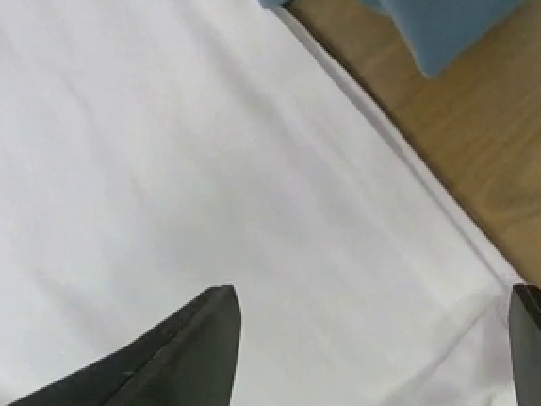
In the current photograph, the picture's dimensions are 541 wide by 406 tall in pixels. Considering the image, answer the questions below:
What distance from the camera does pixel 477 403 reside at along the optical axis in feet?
0.812

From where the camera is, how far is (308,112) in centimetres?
23.5

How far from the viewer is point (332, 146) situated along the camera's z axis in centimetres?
23.6

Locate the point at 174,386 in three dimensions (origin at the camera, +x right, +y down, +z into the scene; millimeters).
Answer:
(-14, 27, 111)

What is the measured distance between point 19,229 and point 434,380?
0.151 metres

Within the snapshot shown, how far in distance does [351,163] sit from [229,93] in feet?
0.145

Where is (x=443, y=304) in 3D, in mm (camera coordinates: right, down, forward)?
(58, 34, 241)

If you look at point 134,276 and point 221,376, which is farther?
point 134,276

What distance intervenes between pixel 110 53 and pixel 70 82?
0.017m

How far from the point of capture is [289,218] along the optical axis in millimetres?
246

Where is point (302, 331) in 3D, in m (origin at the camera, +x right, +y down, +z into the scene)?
(0.012, 0.044, 0.256)

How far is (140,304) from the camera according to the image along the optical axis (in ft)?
0.879

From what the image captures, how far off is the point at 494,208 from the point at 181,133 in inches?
4.07

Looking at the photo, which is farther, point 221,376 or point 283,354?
point 283,354

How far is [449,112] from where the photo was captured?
22.4 centimetres

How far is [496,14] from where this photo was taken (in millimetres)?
186

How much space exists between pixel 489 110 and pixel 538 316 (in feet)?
0.378

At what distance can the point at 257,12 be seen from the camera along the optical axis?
0.230 m

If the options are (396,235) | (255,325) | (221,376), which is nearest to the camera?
(221,376)

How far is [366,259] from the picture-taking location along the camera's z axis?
0.243 meters

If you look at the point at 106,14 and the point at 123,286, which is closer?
the point at 106,14

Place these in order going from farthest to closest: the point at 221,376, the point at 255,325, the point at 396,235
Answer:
the point at 255,325 > the point at 396,235 > the point at 221,376

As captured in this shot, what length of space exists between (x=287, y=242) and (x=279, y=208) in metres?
0.012
